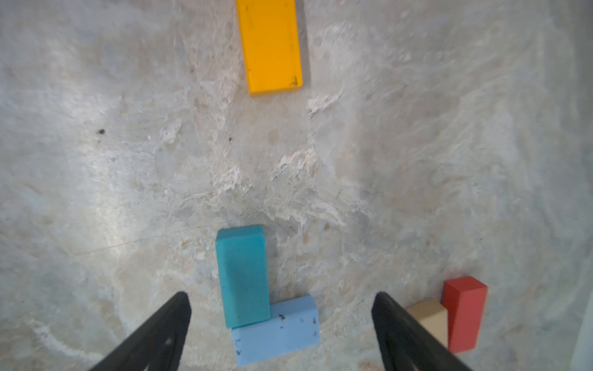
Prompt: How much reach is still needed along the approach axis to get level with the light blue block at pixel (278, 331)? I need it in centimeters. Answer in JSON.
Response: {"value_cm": 2.1}

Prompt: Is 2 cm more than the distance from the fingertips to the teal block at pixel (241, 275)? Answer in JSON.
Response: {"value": false}

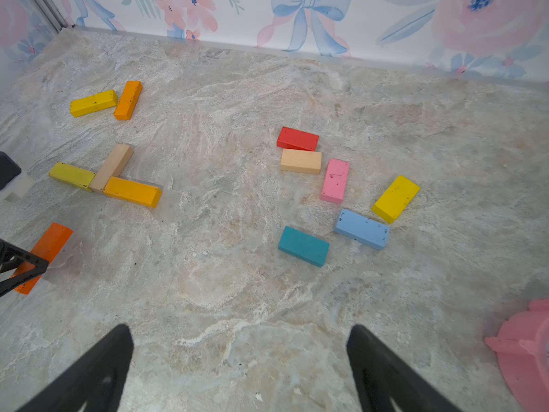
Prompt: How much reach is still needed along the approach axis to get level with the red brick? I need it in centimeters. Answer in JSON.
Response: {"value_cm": 31.6}

